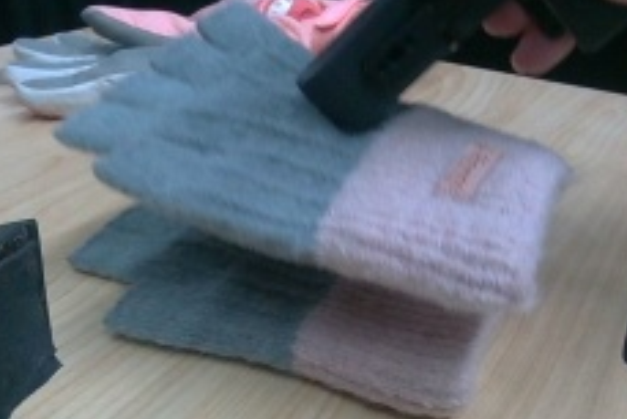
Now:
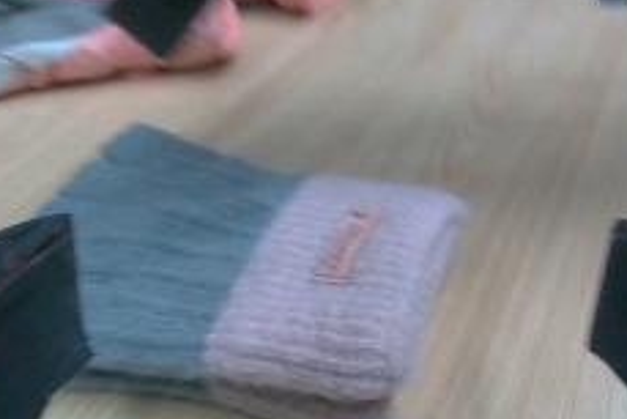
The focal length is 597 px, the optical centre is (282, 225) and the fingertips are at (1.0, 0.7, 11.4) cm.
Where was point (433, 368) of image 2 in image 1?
[501, 377]
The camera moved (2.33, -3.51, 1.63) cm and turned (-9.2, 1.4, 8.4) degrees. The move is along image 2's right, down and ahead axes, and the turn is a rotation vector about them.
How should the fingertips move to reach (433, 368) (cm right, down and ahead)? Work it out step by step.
Same point in image 1: (501, 377)
Lens distortion: small
With the camera's turn undone = (501, 377) rotated by (9.2, -1.4, -8.4) degrees = (492, 246)
Parallax in y = 246 - 368 = -122 px
Pixels from centre = 246 - 225 = 21 px
Depth = (focal length · move down - pixels from centre · move ahead) / parallax = (597 · (-3.51) - 21 · 1.63) / (-122) = (-2095.47 - 34.23) / (-122) = -2129.7 / (-122) = 17.5 cm
Right of the camera = (x - centre x) · depth / focal length = (433 - 282) · 17.5 / 597 = 4.4 cm
Down from the camera = (y - centre y) · depth / focal length = (368 - 225) · 17.5 / 597 = 4.2 cm
From the fingertips = (right, down, depth) - fingertips = (4.4, 4.2, 17.5) - (1.0, 0.7, 11.4) = (3.4, 3.5, 6.1) cm
Would the fingertips close on that exact spot? no
